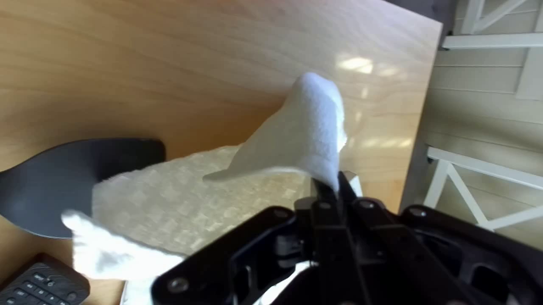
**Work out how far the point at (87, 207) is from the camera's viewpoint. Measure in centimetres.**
Approx. 25.2 centimetres.

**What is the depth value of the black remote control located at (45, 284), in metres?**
Approx. 0.248 metres.

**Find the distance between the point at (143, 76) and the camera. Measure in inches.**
Approx. 10.6 inches.

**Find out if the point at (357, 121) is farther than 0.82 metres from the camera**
No.

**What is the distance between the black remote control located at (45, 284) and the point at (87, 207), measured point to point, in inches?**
Approx. 2.7 inches.

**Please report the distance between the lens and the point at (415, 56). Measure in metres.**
Approx. 0.447 metres.

